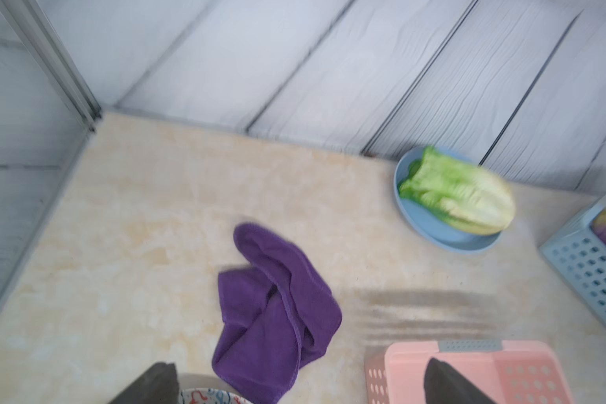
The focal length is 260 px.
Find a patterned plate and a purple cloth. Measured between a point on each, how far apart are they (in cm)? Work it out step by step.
Patterned plate: pixel (208, 397), depth: about 29.4 cm
Purple cloth: pixel (279, 307), depth: about 33.2 cm
Difference in the image plane: about 11.3 cm
Depth difference = 33.2 - 29.4 = 3.8 cm
Straight-line distance = sqrt(difference in the image plane^2 + depth difference^2) = sqrt(11.3^2 + 3.8^2) = 11.9 cm
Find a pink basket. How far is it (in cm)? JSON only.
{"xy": [512, 369], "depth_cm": 33.0}
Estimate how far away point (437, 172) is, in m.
0.397
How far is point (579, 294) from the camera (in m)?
0.408
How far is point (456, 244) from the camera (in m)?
0.417
